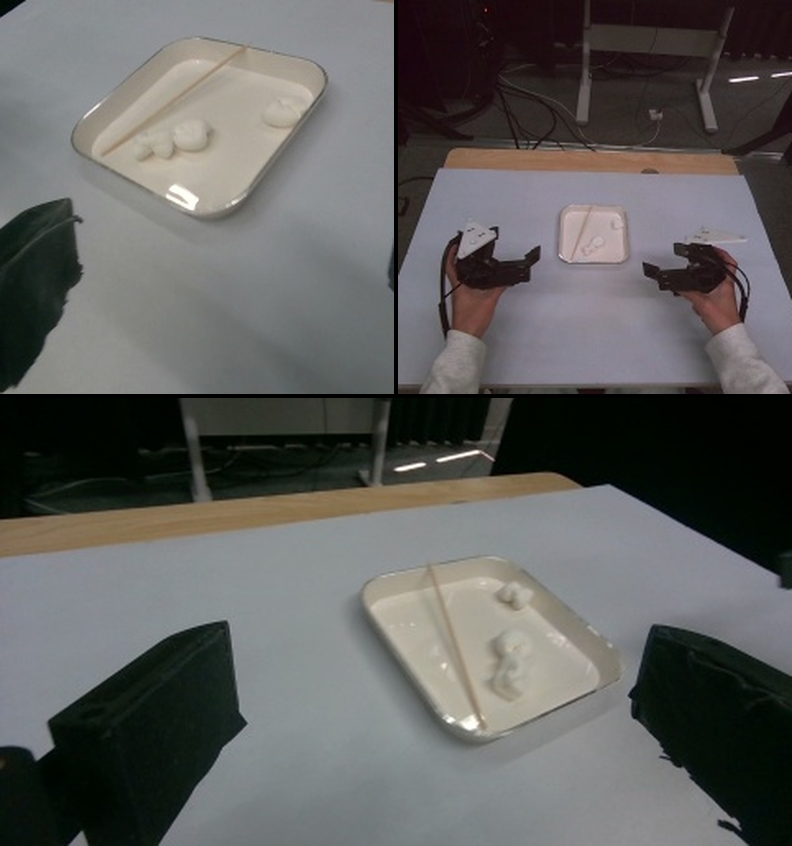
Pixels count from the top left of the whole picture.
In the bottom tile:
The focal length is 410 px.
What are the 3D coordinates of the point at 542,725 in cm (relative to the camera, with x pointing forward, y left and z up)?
(25.2, -9.1, -6.4)

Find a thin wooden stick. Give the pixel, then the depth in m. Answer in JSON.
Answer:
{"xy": [454, 645], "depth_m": 0.290}

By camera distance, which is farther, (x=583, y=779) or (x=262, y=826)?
(x=583, y=779)

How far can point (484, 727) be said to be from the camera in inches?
9.52

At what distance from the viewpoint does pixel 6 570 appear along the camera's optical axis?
0.284m

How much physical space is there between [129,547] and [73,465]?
1.640m

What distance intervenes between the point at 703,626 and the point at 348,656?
1.039 feet

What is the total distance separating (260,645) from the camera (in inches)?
10.52

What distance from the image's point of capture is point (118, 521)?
381 mm

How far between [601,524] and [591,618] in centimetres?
19.7

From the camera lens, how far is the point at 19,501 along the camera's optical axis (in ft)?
4.620

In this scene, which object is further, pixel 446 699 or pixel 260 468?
pixel 260 468

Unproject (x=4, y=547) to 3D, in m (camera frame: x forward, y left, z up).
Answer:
(0.329, 0.319, 0.061)

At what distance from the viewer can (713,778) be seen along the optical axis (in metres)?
0.067

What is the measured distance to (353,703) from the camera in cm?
24.4

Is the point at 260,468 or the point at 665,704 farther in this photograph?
the point at 260,468

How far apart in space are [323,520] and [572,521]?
0.943ft

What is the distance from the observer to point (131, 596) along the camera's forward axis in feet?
0.931
